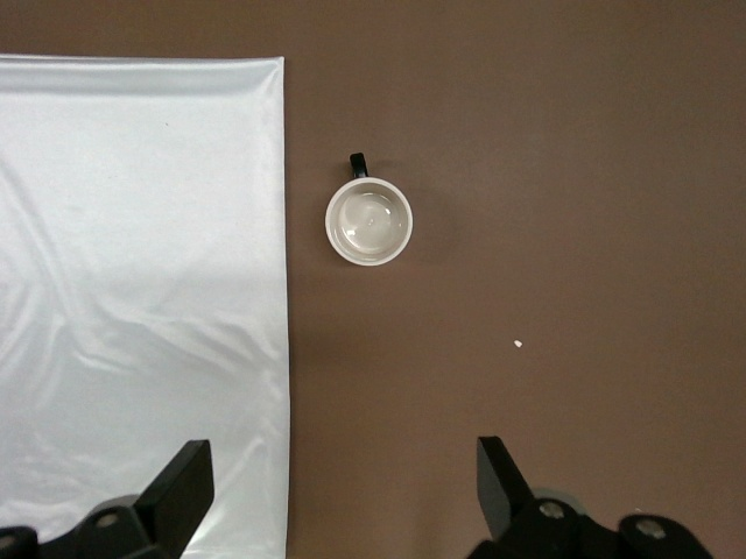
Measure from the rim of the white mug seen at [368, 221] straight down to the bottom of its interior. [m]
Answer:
0.067
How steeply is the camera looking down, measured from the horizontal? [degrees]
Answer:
83
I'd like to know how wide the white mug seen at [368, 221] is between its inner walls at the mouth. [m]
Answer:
0.091
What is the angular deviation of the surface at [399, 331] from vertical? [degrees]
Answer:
90
